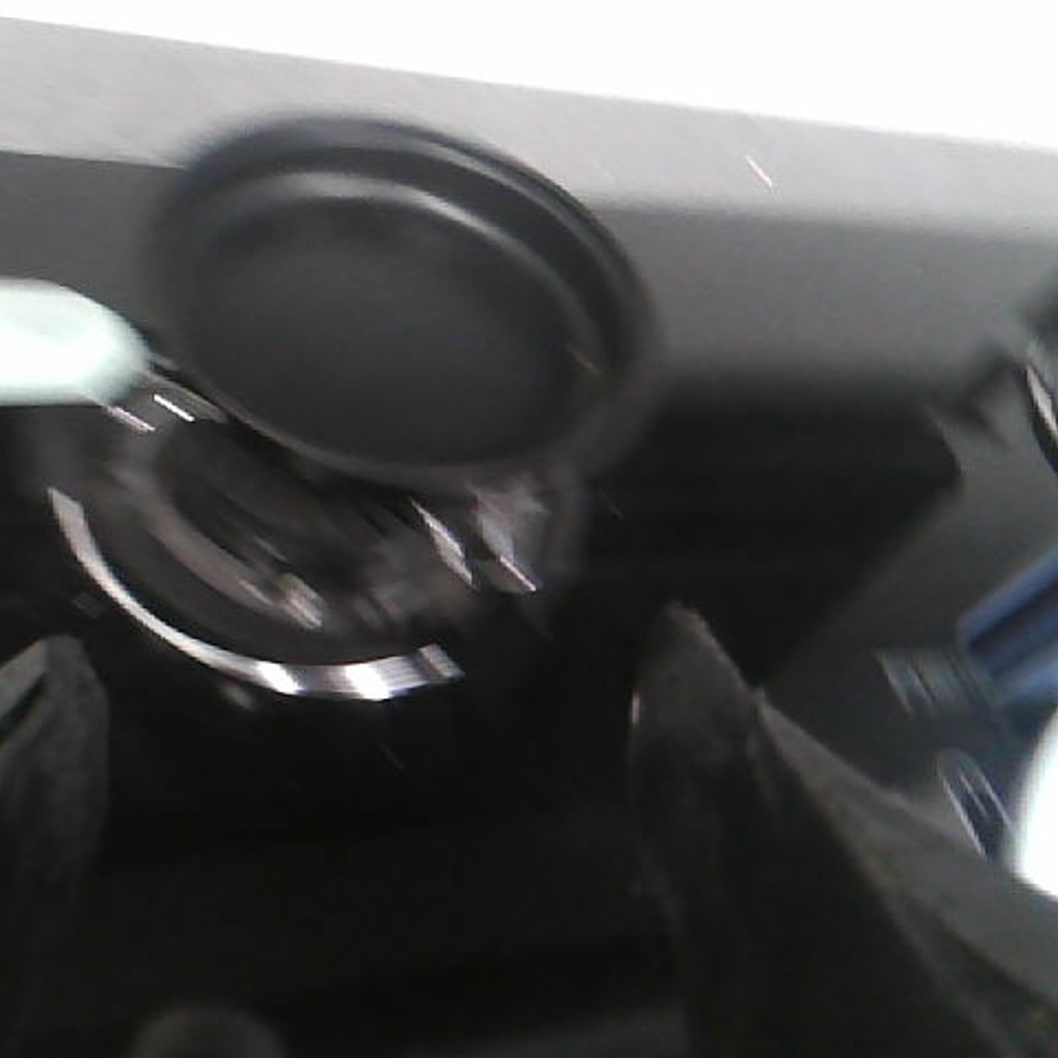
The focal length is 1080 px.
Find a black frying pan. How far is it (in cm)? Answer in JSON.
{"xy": [386, 296], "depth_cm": 35.5}
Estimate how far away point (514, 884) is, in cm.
31.2
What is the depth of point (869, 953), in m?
0.074
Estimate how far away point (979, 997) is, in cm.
6.4
